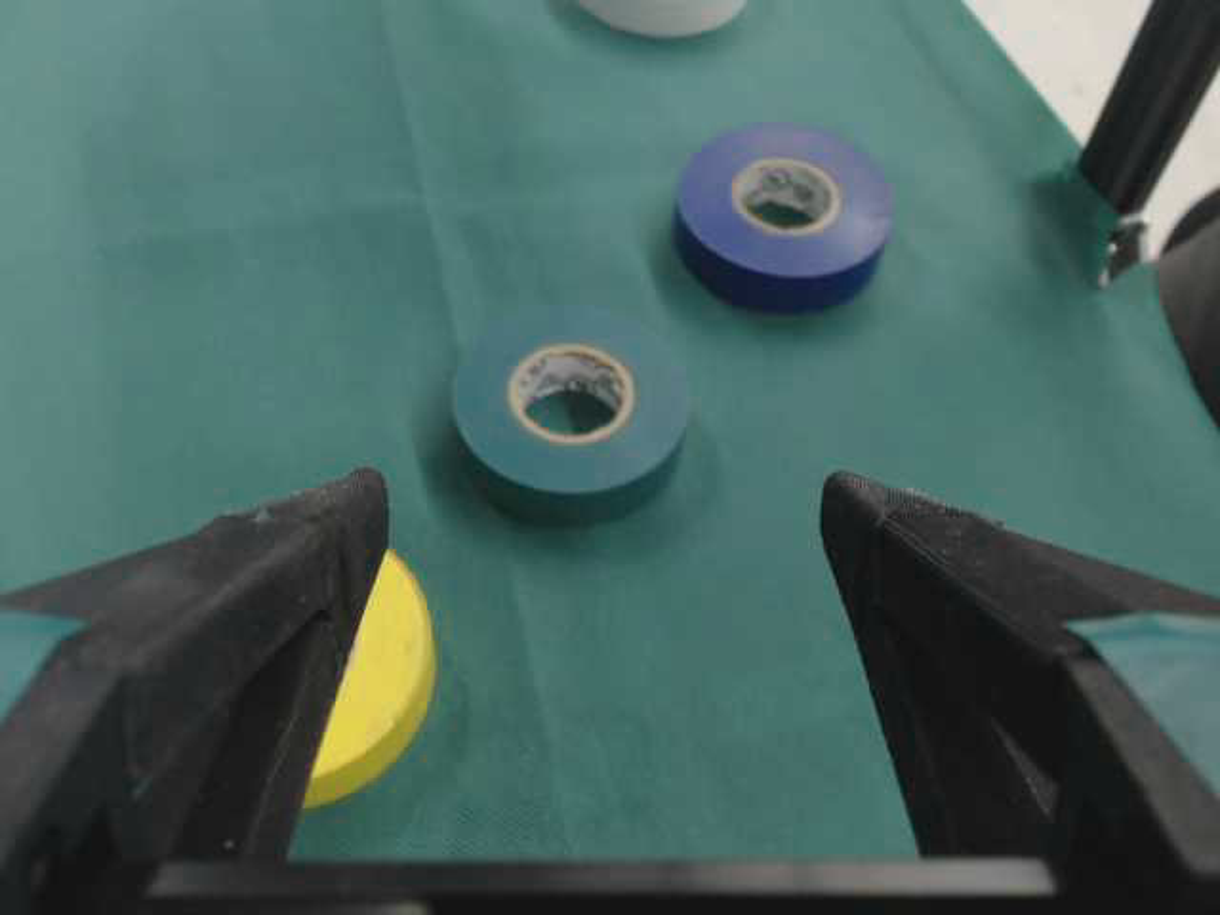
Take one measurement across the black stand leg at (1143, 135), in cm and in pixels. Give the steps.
Physical size ~ 2.7 cm
Endpoints: (1098, 116), (1177, 150)
Size in pixels = sqrt((1177 - 1098)**2 + (150 - 116)**2) = 86 px
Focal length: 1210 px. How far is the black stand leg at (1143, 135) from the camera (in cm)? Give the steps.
Depth = focal length * physical size / size in pixels = 1210 * 2.7 / 86 = 38.0 cm
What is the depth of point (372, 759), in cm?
30.1
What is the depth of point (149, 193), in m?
0.429
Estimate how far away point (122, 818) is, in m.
0.091
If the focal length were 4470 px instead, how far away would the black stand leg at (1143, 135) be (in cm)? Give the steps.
Depth = focal length * physical size / size in pixels = 4470 * 2.7 / 86 = 140.3 cm
